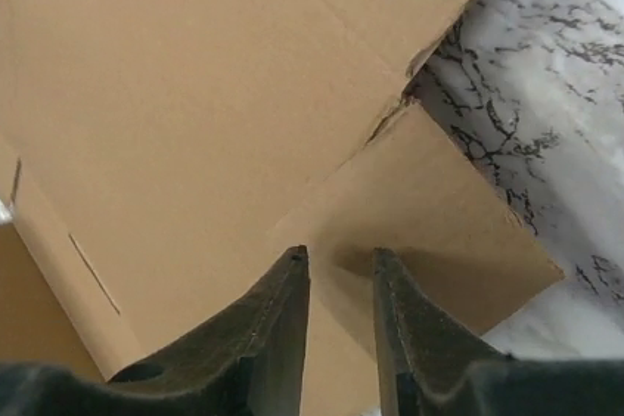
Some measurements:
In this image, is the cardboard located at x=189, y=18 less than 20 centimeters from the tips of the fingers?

yes

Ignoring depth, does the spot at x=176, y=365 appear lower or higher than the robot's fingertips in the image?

lower

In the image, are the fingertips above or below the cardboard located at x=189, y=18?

below

